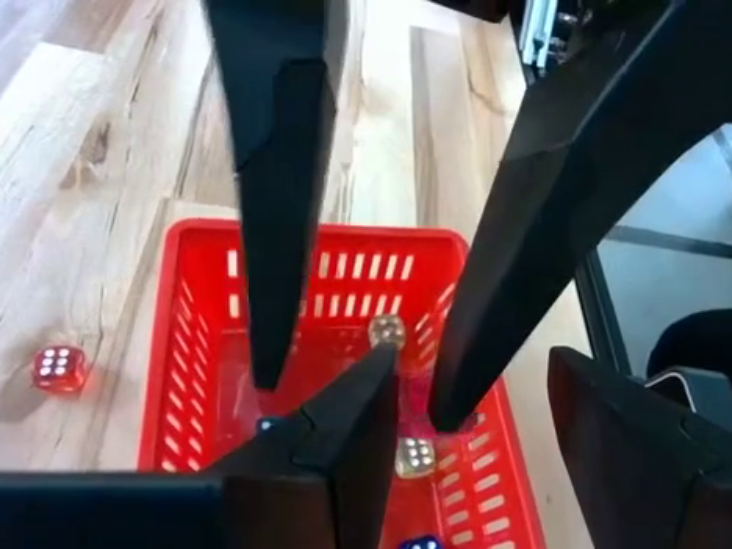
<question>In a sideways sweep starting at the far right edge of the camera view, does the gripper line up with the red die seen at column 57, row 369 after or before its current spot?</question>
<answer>after</answer>
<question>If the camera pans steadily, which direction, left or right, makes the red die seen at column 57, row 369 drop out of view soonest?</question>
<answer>right</answer>
